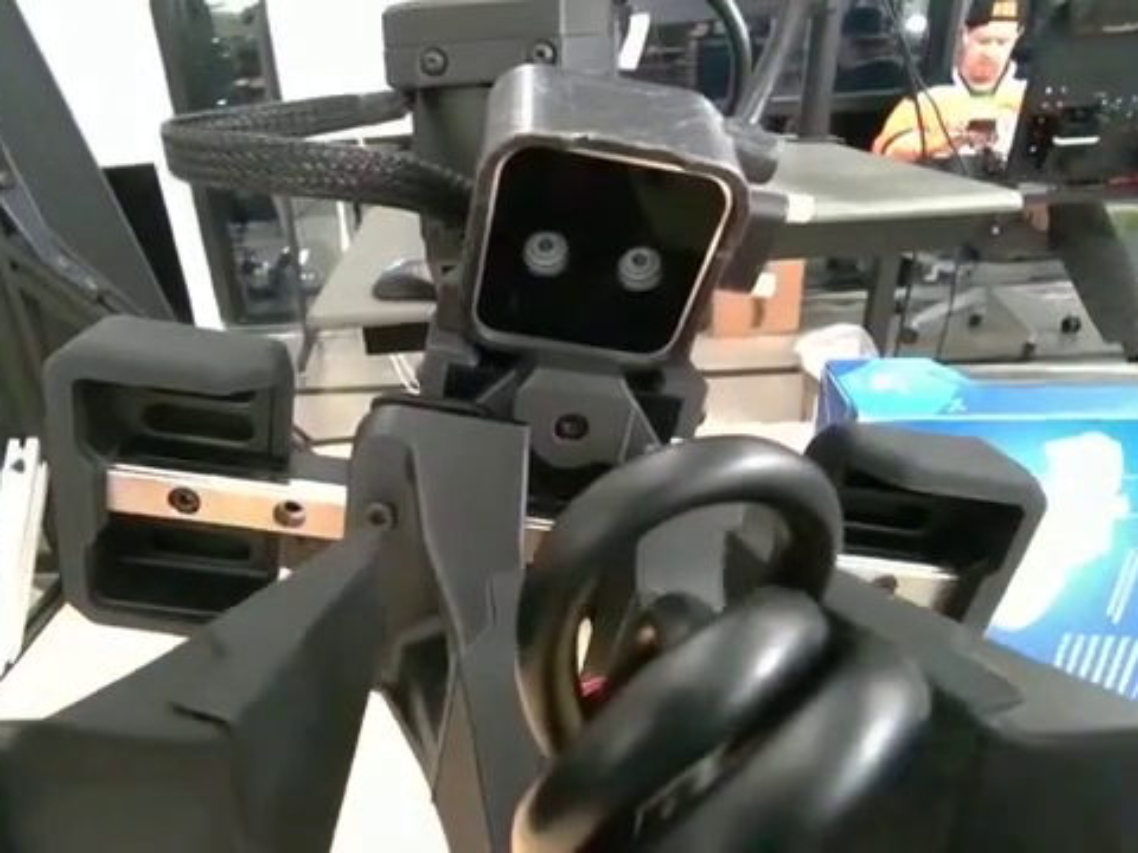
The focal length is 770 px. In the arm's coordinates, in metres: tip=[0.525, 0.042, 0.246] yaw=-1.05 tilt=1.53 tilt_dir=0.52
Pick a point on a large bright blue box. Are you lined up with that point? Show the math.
Large bright blue box: pixel (1070, 512)
Spot straight below the gripper: below the picture
Offset right in the picture ≈ 0.228 m
Offset up in the picture ≈ 0.186 m
Picture right, in the arm's axes = (cos(yaw), sin(yaw)) = (cos(-1.05), sin(-1.05)) = (0.498, -0.867)
Picture up, in the arm's axes = (-sin(yaw), cos(yaw)) = (0.867, 0.498)
Move = offset right × picture right + offset up × picture up = 0.228 × (0.498, -0.867) + 0.186 × (0.867, 0.498) = (0.275, -0.105) m
New position = tip + move = (0.525, 0.042) + (0.275, -0.105) = (0.800, -0.063) m
Distance to move = √(0.275² + (-0.105)²) = 0.294 m
Lined up (within 0.02 m)? 0.294 ≥ 0.02, so no
